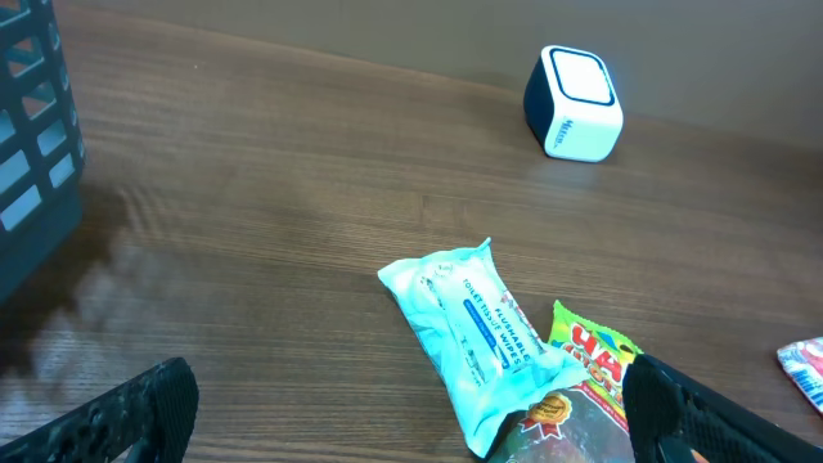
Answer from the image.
Looking at the wrist camera feed, what's the up/down separation between the grey plastic basket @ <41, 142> and the gripper's pointing line, in millimetres? Return JSON. Use signs: + is down.

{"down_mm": -20}

Should the jaws be shifted right to match up with the teal packet @ <502, 368>? Return JSON.

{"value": true}

Along the gripper's pointing direction, how far is the fingertip plane from the grey plastic basket, in millimetres? Return JSON.

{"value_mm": 143}

Straight-line distance, gripper fingertips to the colourful printed packet @ <570, 430>, in millimetres? Return JSON.

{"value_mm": 161}

How should I move, left or right, to get my gripper in line with the grey plastic basket? Return JSON.

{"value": "left"}

How far past the fingertips, in the pointing direction, is the teal packet @ <502, 368>, in millimetres? Return JSON.

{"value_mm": 95}

